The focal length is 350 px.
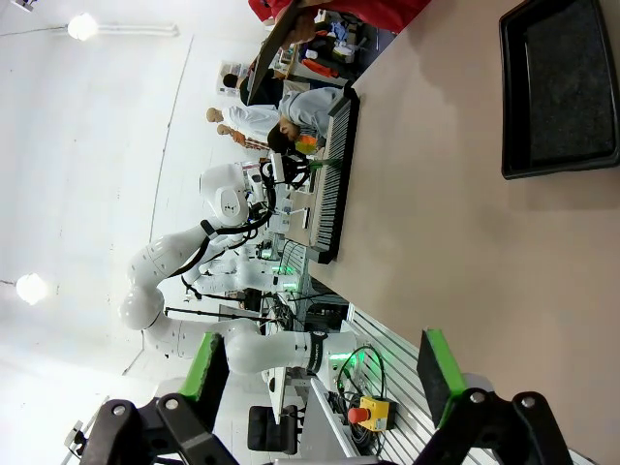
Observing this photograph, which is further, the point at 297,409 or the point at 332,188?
the point at 297,409

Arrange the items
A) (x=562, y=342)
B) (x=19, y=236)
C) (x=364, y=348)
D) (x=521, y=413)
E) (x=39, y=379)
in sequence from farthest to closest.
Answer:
(x=19, y=236)
(x=39, y=379)
(x=364, y=348)
(x=562, y=342)
(x=521, y=413)

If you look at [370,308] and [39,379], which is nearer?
[370,308]

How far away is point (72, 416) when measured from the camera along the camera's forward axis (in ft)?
9.05

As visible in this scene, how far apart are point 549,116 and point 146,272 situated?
1.00 meters

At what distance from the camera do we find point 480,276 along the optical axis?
0.35 m

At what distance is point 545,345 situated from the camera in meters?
0.24

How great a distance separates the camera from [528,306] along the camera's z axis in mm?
273

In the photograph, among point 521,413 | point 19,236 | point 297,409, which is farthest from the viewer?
point 19,236

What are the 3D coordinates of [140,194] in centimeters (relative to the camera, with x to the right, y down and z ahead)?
(-251.2, -69.7, 467.1)

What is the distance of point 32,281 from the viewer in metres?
2.77

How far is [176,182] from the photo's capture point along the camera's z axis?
15.664 ft

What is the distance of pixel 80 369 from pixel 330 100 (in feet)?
14.72

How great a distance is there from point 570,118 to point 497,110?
127mm

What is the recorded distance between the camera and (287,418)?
2630 mm

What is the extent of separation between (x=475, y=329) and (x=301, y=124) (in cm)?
234.0

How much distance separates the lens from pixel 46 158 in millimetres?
4215

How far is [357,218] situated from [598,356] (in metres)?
0.63

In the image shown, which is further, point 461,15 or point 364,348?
point 364,348

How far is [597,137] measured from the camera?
7.71 inches

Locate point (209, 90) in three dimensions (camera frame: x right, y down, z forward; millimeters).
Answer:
(-1521, -2248, 4704)

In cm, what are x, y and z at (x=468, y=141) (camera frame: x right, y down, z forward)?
(19.8, -12.6, 39.9)

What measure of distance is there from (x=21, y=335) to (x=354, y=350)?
5623 mm
